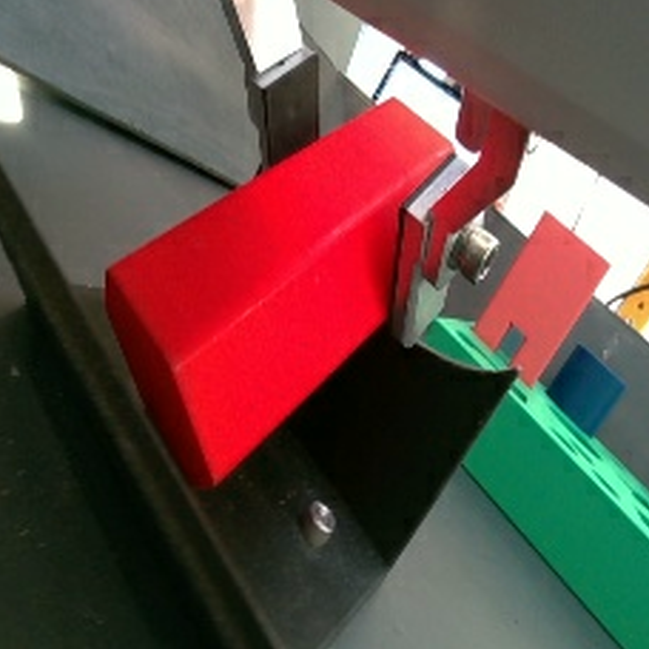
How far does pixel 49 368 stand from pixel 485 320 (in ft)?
1.148

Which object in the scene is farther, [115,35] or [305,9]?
[305,9]

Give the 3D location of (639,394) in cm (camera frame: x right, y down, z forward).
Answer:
(34.6, 5.8, 48.1)

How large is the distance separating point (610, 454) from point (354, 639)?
1.446 ft

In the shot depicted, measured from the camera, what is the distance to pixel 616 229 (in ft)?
6.089

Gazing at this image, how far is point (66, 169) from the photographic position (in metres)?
0.230

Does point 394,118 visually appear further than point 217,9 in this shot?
No

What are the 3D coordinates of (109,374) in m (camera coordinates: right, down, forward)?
(-0.040, 0.007, 0.082)

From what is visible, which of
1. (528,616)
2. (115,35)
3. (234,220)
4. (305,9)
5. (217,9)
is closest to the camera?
(234,220)

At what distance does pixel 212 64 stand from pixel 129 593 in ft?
1.280

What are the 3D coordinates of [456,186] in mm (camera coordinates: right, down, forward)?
(30, -24, 101)

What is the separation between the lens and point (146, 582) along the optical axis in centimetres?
10.3

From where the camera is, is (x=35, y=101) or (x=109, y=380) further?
(x=35, y=101)

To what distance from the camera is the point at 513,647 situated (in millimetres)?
186

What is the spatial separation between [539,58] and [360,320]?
0.073m

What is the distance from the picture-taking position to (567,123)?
61mm

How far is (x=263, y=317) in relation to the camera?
3.92 inches

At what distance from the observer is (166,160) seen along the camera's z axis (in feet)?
1.163

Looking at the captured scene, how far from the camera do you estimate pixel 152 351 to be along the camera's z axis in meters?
0.096

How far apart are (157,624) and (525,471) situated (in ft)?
0.827

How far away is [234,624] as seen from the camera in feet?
0.213

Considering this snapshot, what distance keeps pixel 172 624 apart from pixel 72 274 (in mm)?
114

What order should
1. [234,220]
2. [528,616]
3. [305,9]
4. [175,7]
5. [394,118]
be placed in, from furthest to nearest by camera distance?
[305,9]
[175,7]
[528,616]
[394,118]
[234,220]
